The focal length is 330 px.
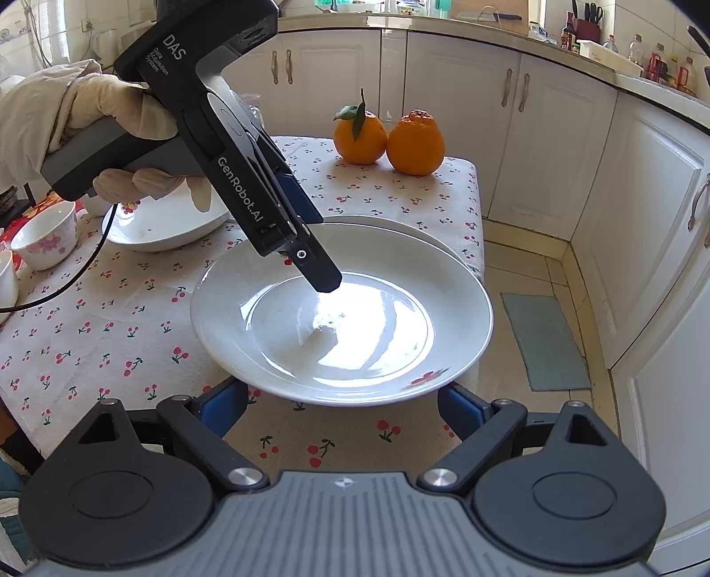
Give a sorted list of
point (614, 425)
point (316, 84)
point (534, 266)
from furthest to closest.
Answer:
point (534, 266) > point (316, 84) > point (614, 425)

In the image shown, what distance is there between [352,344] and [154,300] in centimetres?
18.6

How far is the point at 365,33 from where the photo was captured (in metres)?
0.822

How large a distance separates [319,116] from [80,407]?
121.4 cm

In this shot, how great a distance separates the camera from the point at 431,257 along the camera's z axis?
0.200m

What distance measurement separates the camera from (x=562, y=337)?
0.897 m

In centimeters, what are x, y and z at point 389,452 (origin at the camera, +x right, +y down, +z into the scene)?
(2.5, 8.1, 17.0)

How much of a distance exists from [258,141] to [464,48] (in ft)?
3.290

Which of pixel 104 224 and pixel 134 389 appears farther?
pixel 104 224

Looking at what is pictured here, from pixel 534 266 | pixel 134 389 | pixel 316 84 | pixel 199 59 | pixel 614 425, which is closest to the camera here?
pixel 199 59

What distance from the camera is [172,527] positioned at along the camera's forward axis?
0.131 feet

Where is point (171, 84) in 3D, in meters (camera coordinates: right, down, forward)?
(-0.082, -0.105, 0.114)

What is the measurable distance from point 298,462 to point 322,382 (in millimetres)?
52

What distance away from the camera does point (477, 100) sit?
0.879m

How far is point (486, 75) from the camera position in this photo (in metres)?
0.804

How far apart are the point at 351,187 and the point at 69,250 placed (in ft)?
1.207

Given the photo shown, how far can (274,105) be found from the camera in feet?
3.624

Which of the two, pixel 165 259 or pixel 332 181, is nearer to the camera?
pixel 165 259

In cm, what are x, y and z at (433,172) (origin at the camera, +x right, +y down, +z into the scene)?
(12.3, -18.3, 41.9)

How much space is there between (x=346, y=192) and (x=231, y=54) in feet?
0.818

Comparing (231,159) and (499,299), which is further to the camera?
(499,299)

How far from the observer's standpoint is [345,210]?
352 millimetres

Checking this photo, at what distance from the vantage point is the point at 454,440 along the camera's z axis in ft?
0.567
